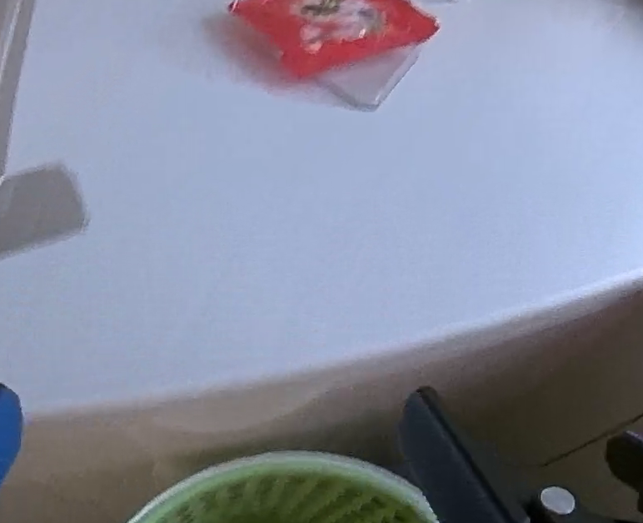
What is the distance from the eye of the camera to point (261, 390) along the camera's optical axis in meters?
0.194

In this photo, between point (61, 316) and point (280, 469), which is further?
point (280, 469)

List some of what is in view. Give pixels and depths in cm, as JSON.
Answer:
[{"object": "white counter", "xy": [303, 219], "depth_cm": 23.2}, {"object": "red snack packet", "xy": [332, 19], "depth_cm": 29.6}]

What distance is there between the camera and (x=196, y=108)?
0.264m

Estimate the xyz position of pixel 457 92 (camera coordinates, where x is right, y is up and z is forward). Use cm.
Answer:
(9.1, 10.6, 31.0)

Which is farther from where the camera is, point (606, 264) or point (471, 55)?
point (471, 55)

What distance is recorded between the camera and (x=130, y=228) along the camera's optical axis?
214 millimetres

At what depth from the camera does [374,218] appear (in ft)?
0.783

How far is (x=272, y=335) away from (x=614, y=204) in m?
0.226

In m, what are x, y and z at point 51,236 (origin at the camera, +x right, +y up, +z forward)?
(-0.119, 0.011, 0.204)

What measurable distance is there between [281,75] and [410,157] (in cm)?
9.2

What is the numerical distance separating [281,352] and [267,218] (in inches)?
2.53

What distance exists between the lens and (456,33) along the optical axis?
0.355 meters

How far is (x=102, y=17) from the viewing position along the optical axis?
1.019ft

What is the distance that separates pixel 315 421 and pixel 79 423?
163mm

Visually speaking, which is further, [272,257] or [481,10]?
[481,10]

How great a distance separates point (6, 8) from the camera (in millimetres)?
298

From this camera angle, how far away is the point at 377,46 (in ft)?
0.972
